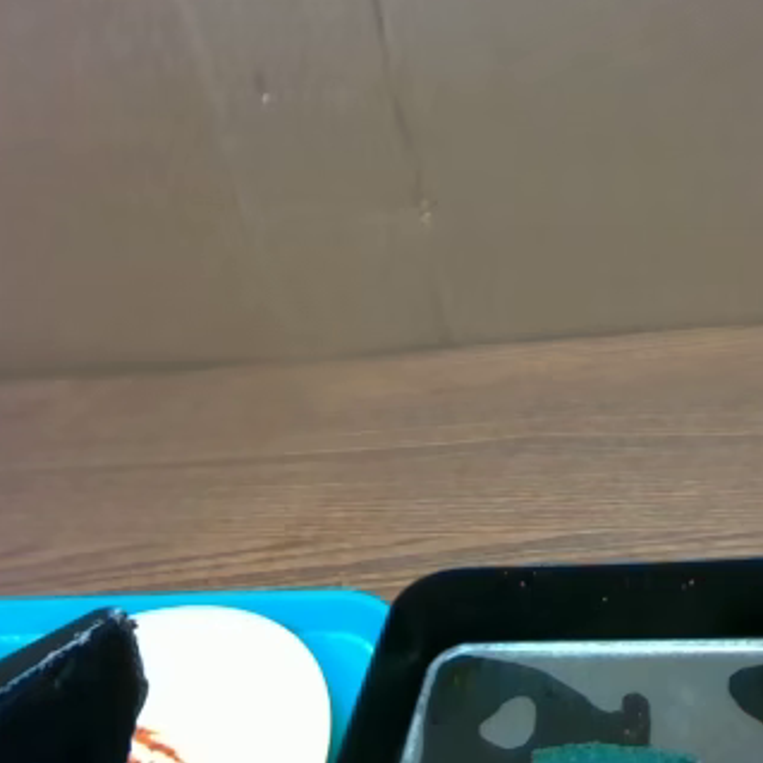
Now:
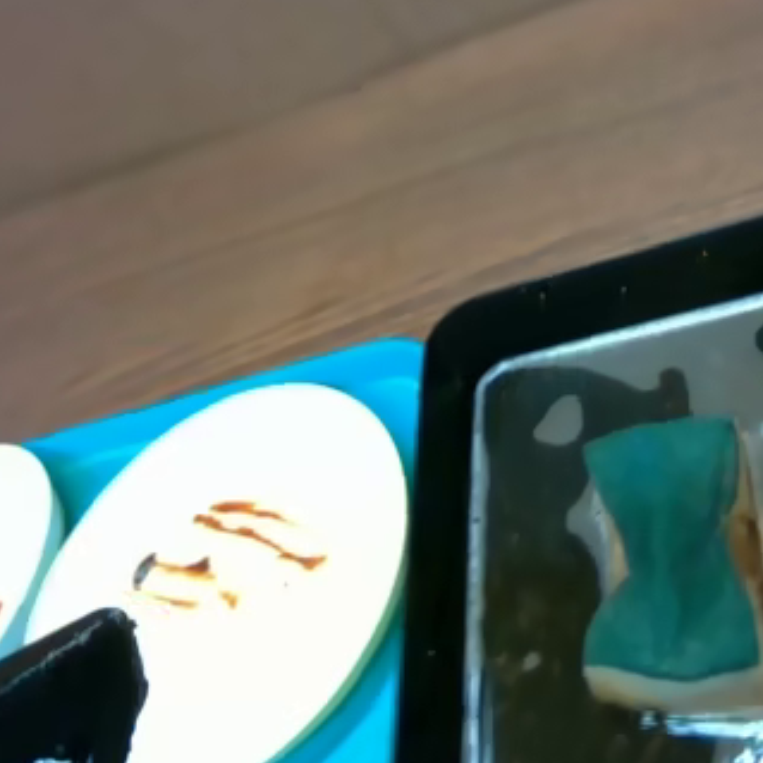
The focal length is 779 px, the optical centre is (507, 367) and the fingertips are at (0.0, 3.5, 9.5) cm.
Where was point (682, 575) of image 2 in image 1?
out of view
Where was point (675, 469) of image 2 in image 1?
out of view
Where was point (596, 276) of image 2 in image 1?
[580, 579]
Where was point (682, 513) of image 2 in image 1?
out of view
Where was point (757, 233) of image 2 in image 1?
[746, 576]
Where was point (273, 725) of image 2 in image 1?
out of view
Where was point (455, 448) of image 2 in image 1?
[392, 724]
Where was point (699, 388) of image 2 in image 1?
[663, 722]
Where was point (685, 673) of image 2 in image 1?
out of view
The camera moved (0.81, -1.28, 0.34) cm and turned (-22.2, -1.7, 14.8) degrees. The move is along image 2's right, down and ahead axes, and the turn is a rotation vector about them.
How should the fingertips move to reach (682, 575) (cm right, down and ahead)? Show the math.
Same point in image 1: out of view, so can't triangulate
Depth ≈ 24.2 cm
Right of the camera = (x - centre x) × depth / focal length = (682 - 507) × 24.2 / 779 = 5.4 cm
Down from the camera = (y - centre y) × depth / focal length = (575 - 367) × 24.2 / 779 = 6.5 cm
Offset = (right, down, depth) - fingertips = (5.4, 6.5, 24.2) - (0.0, 3.5, 9.5) = (5.4, 3.0, 14.7) cm
If I closed now, would that point be between the fingertips? no
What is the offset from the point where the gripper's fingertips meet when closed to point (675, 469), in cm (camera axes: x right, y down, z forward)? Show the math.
Same point in image 1: out of view, so can't triangulate
Depth ≈ 26.3 cm
Right of the camera = (x - centre x) × depth / focal length = (675 - 507) × 26.3 / 779 = 5.7 cm
Down from the camera = (y - centre y) × depth / focal length = (469 - 367) × 26.3 / 779 = 3.4 cm
Offset = (right, down, depth) - fingertips = (5.7, 3.4, 26.3) - (0.0, 3.5, 9.5) = (5.7, -0.1, 16.8) cm
If I closed now, would that point be between the fingertips? no
